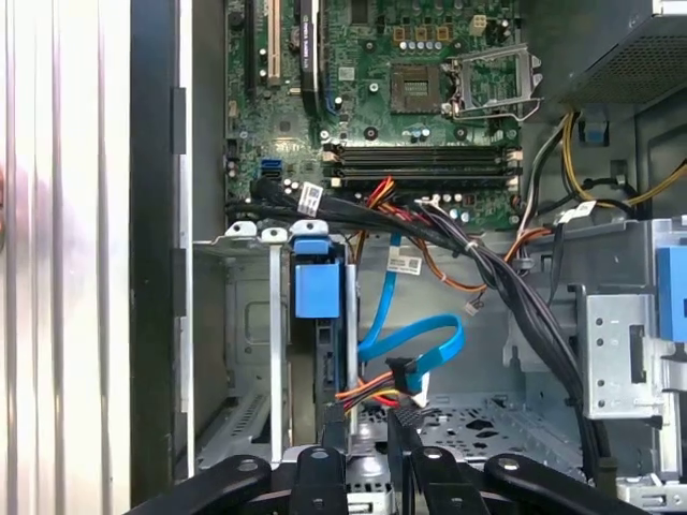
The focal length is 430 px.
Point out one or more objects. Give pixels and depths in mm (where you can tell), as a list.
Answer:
- green motherboard [376, 96]: 358 mm
- blue data cable [439, 359]
- disk [319, 288]: 211 mm

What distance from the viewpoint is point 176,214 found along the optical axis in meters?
0.199

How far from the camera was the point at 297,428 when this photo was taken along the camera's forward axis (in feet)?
0.702

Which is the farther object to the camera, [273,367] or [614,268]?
[614,268]

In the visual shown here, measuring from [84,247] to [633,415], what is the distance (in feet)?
1.348

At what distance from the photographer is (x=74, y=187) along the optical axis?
369 mm

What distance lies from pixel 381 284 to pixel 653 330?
0.198 metres

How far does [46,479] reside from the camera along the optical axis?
0.361m

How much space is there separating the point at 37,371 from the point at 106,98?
0.807 ft

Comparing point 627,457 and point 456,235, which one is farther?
point 456,235

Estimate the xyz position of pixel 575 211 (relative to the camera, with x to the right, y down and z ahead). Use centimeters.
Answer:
(15.5, -3.3, 27.9)

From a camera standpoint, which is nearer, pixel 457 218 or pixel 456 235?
pixel 456 235

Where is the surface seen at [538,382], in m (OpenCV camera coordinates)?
(0.156, 0.095, 0.335)

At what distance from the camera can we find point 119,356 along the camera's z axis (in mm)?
366

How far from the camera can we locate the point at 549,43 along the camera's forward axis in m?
0.321

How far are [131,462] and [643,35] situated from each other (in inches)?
13.61

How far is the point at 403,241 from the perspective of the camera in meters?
0.311

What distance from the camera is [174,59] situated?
19.9 cm
